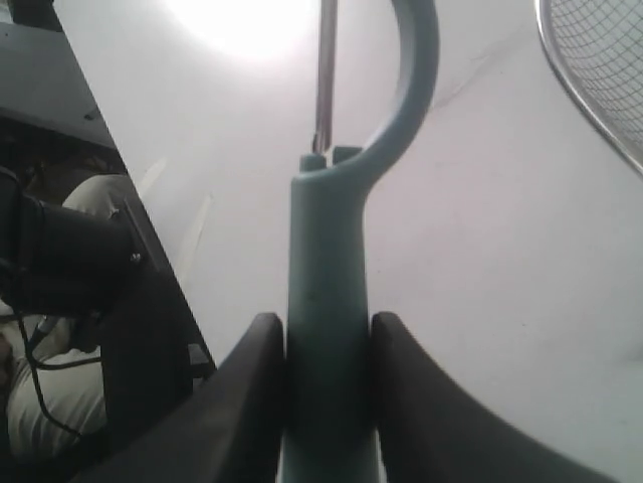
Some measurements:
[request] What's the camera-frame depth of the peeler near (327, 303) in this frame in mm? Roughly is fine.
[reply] 108
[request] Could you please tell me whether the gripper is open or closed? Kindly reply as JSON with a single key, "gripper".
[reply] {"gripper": "closed"}
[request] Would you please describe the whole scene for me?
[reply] Two dark gripper fingers hold a grey-green handle with a curved arm and a thin metal piece, which looks like a peeler, above a white surface. Part of a metal-rimmed mesh item shows at the upper right, and a bright reflection shines near the top. On the left, past the edge of the surface, there is dark equipment with a cable and some pale fabric.
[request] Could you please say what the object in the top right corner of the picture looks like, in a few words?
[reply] A curved wire mesh with a metal rim
